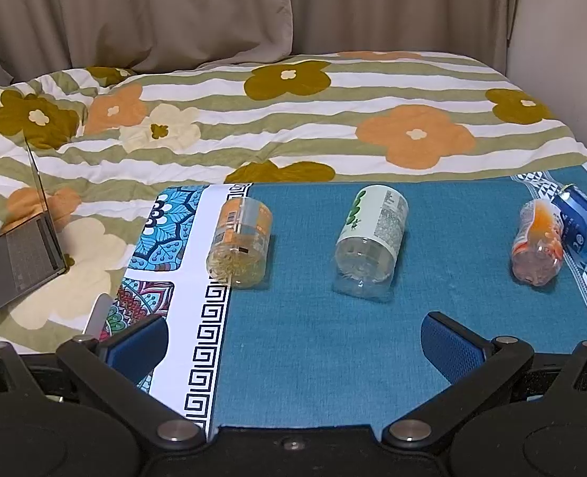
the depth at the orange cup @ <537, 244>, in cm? It's roughly 34.8 centimetres from the lens.
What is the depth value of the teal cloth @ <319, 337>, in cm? Looks like 36.5 centimetres.
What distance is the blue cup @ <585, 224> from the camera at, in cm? Approximately 36.1 centimetres.
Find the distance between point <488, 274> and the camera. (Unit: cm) Around 39.3 centimetres.
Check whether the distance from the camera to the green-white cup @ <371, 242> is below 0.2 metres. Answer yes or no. no
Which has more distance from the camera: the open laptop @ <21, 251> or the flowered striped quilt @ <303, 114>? It would be the flowered striped quilt.
